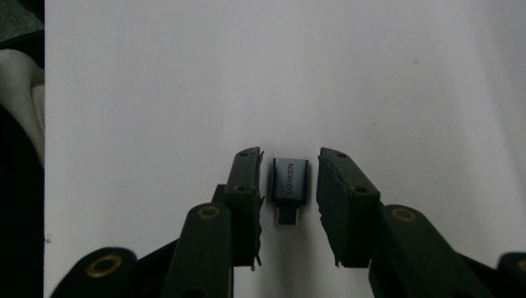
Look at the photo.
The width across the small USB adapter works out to 1.4 cm.
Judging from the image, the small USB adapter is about 2.6 cm long.
